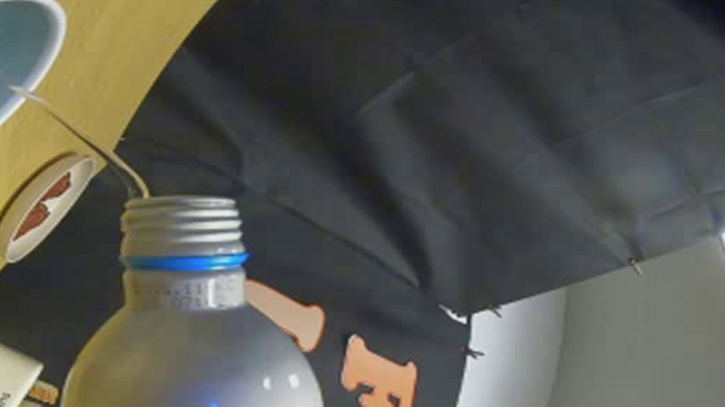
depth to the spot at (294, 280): 1040 millimetres.
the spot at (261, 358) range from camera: 90 millimetres.
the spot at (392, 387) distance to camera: 1110 millimetres.
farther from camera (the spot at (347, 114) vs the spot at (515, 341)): The spot at (515, 341).
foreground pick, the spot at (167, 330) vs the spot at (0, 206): The spot at (167, 330).
